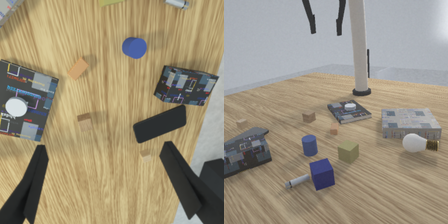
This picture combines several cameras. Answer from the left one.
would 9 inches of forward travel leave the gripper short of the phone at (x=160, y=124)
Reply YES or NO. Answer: YES
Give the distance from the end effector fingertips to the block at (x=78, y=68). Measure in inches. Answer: about 10.3 inches
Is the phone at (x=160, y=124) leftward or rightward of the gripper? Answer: right
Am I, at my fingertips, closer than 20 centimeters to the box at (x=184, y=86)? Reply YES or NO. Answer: NO
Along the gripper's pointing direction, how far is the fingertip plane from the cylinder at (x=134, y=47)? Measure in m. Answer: about 0.254 meters
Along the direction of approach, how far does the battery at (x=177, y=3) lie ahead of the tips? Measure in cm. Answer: about 30.3 centimeters
